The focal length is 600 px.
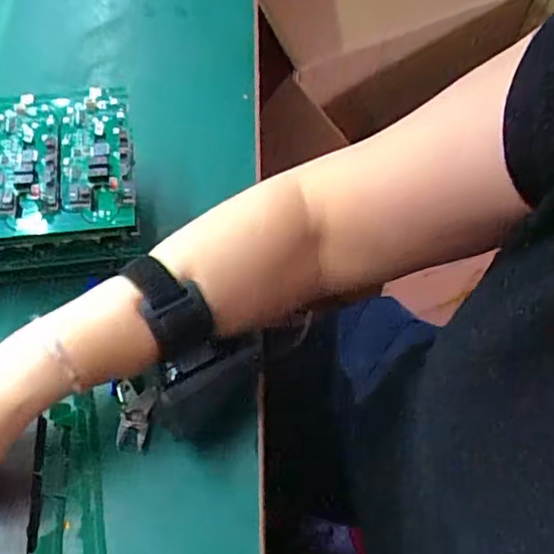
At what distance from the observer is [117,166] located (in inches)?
15.70

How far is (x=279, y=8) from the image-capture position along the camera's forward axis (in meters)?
1.132

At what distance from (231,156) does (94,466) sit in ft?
2.392

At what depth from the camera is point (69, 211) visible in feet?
1.263

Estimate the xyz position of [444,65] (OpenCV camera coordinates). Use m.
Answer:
(0.327, -0.414, 1.278)

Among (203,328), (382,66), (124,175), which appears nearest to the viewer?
(203,328)

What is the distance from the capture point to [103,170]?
0.395 metres

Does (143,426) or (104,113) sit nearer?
(143,426)

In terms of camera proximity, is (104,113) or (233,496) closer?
(233,496)

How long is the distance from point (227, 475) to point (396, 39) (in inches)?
39.71

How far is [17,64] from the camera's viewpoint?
809 mm

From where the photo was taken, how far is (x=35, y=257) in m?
0.416

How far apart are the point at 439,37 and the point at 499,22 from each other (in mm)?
123

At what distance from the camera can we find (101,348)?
0.317m

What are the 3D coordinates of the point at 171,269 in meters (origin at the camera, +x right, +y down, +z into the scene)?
(-0.061, -0.004, 0.346)

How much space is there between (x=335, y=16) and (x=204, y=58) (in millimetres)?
396

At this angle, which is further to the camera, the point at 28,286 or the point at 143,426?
the point at 28,286

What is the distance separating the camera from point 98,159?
399mm

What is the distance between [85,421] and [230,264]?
0.146 m

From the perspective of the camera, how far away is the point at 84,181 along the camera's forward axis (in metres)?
0.393

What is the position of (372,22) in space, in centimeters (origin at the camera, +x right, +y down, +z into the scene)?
(17.5, -47.2, 120.6)

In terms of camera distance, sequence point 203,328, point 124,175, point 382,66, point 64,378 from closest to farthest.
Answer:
1. point 64,378
2. point 203,328
3. point 124,175
4. point 382,66

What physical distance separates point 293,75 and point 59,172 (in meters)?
0.822
